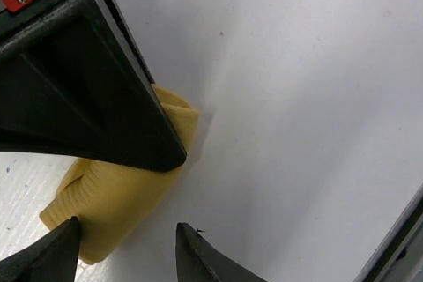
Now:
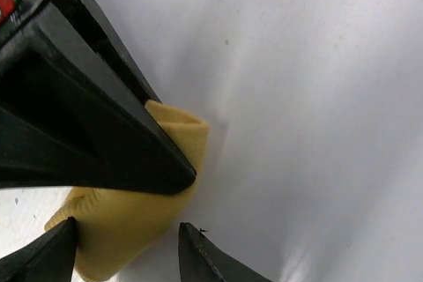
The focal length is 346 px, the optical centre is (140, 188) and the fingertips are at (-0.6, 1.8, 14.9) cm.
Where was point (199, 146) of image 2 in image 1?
[191, 129]
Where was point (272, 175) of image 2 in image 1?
[249, 162]
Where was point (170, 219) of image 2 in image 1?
[162, 196]
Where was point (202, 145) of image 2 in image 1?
[193, 129]
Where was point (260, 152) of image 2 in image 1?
[240, 139]
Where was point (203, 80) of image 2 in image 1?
[196, 68]
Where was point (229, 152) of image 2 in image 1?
[213, 139]
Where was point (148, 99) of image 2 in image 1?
[152, 78]
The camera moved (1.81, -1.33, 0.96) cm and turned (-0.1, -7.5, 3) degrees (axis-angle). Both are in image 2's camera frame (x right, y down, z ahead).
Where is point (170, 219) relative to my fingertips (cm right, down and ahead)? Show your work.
In image 1: (162, 196)
Lens distortion: small
Without the rotation = (162, 196) rotated by (0.1, 7.5, -3) degrees = (208, 193)
Disparity in x = 208 - 170 = 38 px
Pixels from centre = 208 - 140 = 68 px
Depth = (focal length * move right - pixels from centre * move ahead) / disparity = (346 * 1.81 - 68 * 0.96) / 38 = (626.26 - 65.28) / 38 = 560.98 / 38 = 14.8 cm
Right of the camera = (x - centre x) * depth / focal length = (170 - 140) * 14.8 / 346 = 1.3 cm
Down from the camera = (y - centre y) * depth / focal length = (219 - 188) * 14.8 / 346 = 1.3 cm
From the fingertips = (right, down, depth) - fingertips = (1.3, 1.3, 14.8) - (-0.6, 1.8, 14.9) = (1.9, -0.5, -0.1) cm
Between the fingers? yes
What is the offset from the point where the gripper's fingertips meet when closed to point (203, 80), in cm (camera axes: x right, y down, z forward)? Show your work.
In image 1: (196, 68)
Lens distortion: small
Without the rotation = (196, 68) rotated by (0.1, 7.5, -3) degrees = (237, 60)
Disparity in x = 237 - 203 = 34 px
Pixels from centre = 237 - 140 = 97 px
Depth = (focal length * move right - pixels from centre * move ahead) / disparity = (346 * 1.81 - 97 * 0.96) / 34 = (626.26 - 93.12) / 34 = 533.14 / 34 = 15.7 cm
Right of the camera = (x - centre x) * depth / focal length = (203 - 140) * 15.7 / 346 = 2.9 cm
Down from the camera = (y - centre y) * depth / focal length = (80 - 188) * 15.7 / 346 = -4.9 cm
From the fingertips = (right, down, depth) - fingertips = (2.9, -4.9, 15.7) - (-0.6, 1.8, 14.9) = (3.5, -6.7, 0.8) cm
Between the fingers? no
